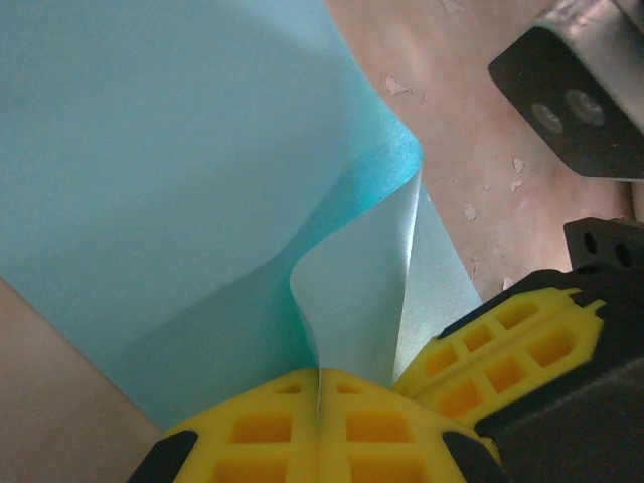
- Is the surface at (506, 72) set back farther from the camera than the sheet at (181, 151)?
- yes
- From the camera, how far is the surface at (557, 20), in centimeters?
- Roughly 7.4 cm.
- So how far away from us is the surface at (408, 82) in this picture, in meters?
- Depth: 0.129 m.
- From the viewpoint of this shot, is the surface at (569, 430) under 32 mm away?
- no
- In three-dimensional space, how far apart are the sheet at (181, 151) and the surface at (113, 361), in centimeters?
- approx 4.3 cm
